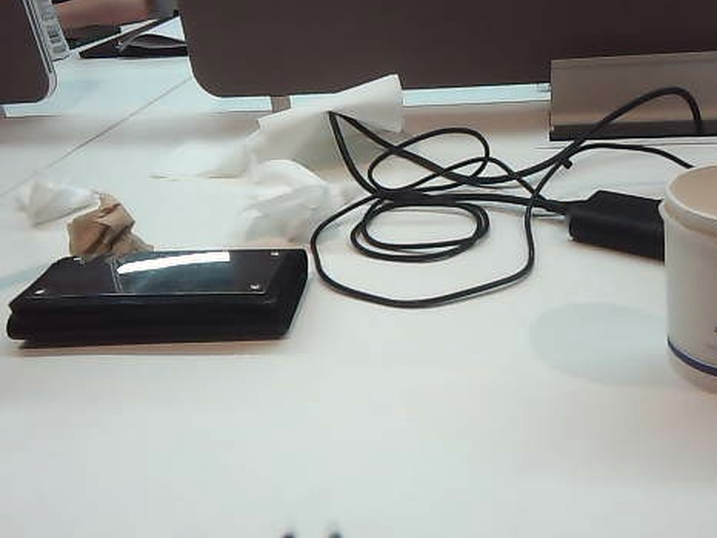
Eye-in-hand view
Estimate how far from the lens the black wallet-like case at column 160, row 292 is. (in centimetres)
Looks like 42.8 centimetres.
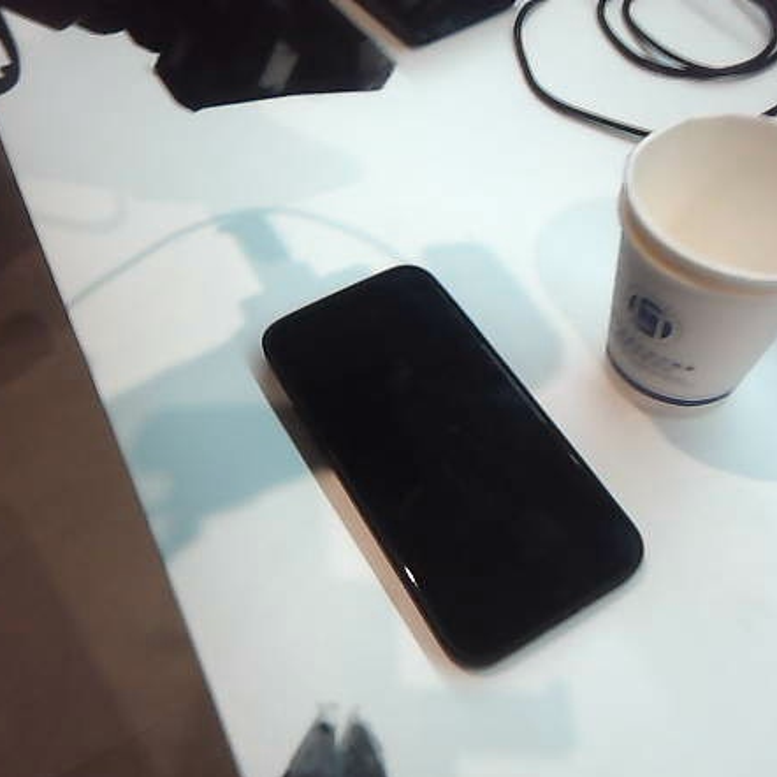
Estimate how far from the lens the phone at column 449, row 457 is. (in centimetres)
Looks like 30.0 centimetres.
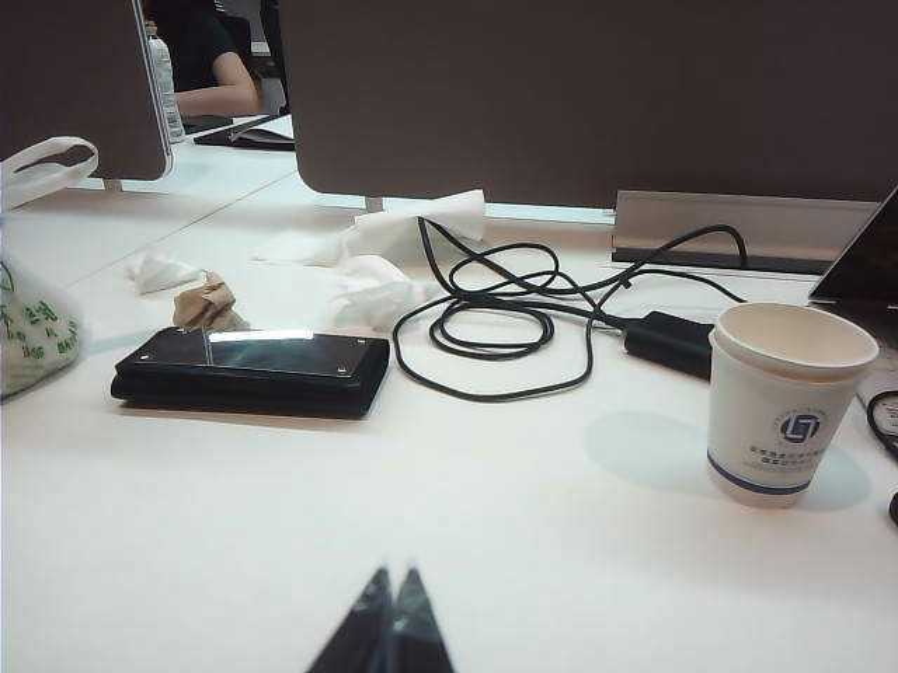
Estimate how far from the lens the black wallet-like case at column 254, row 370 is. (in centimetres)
Looks like 42.9 centimetres.
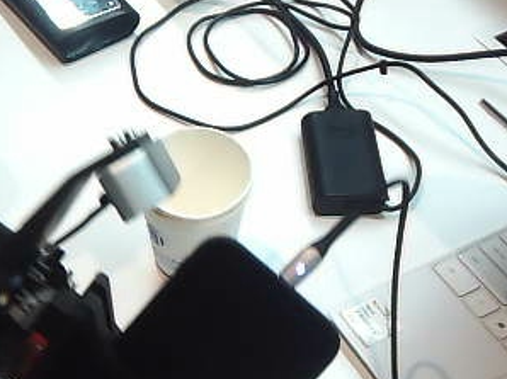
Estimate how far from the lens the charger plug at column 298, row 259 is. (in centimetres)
Looks like 51.0 centimetres.
